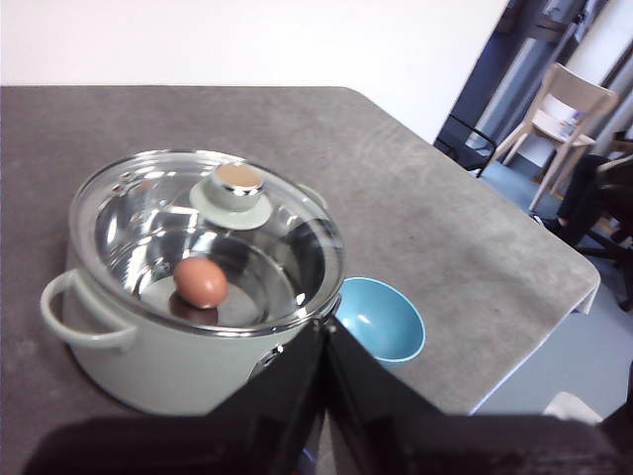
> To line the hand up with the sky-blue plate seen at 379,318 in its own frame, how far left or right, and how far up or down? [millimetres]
68 millimetres to the right; 212 millimetres down
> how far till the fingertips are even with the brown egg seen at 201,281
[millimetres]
262 millimetres
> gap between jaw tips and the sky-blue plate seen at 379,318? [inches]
16.8 inches
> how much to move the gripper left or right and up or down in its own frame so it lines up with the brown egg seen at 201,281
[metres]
0.114 metres to the left; 0.112 metres down
